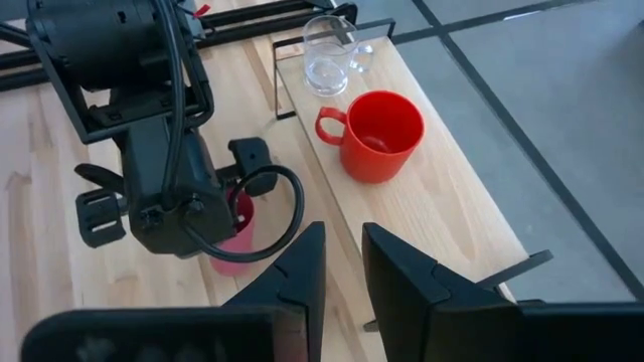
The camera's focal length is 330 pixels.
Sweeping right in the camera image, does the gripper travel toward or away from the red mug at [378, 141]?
toward
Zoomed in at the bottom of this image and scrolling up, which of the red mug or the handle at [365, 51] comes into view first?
the red mug
